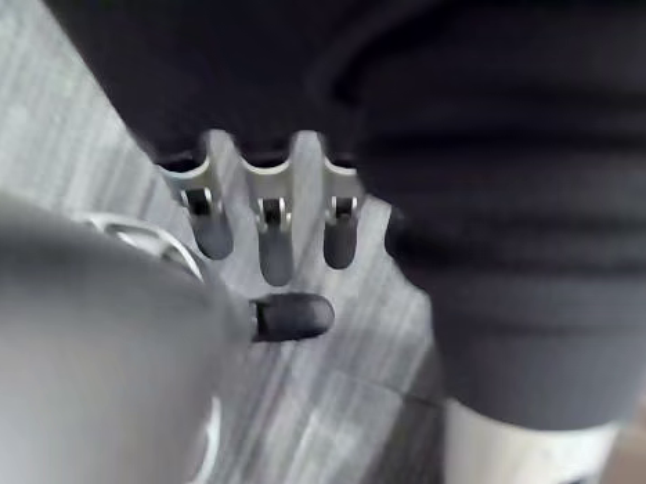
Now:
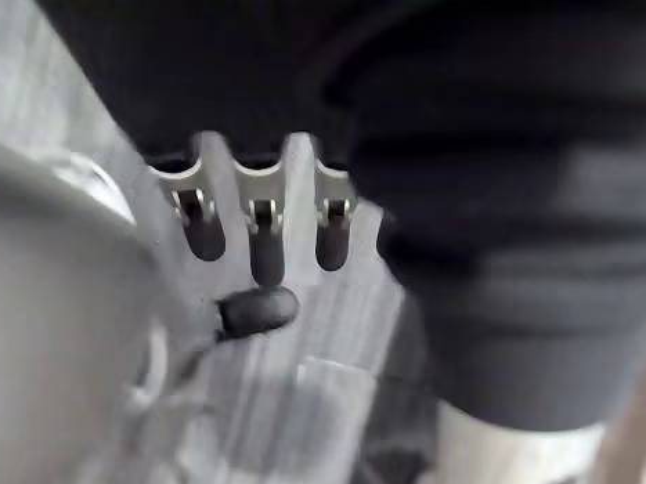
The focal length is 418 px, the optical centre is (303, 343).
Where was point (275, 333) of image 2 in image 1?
[308, 343]
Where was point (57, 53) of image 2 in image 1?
hidden
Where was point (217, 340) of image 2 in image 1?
[251, 341]
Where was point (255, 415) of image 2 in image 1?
[277, 421]
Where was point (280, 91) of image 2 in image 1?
on the gripper
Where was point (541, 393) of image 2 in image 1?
on the gripper
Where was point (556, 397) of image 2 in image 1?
on the gripper
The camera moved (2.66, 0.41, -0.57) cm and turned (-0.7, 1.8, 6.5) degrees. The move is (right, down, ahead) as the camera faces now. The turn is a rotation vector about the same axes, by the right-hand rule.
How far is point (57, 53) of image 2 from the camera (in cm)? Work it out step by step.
In image 1: hidden, so can't triangulate
Depth by eye ~ 58.7 cm
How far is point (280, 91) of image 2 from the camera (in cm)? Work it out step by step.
In image 1: it moves with the camera, so can't triangulate
Depth by eye ~ 6.6 cm
